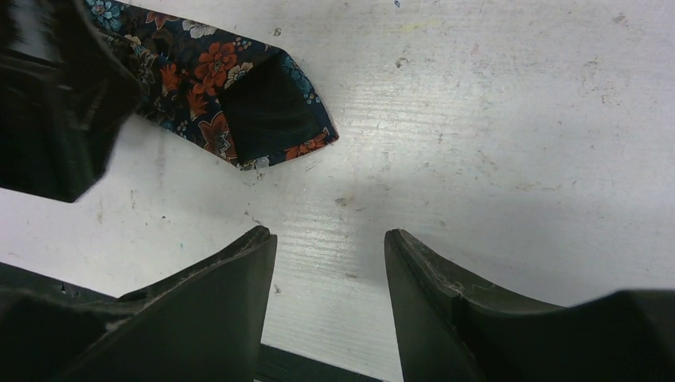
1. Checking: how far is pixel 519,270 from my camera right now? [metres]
about 0.169 m
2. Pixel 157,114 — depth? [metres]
about 0.228 m
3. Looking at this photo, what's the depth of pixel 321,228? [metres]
about 0.202 m
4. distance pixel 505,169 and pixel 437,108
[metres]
about 0.046 m
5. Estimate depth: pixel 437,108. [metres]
about 0.178 m
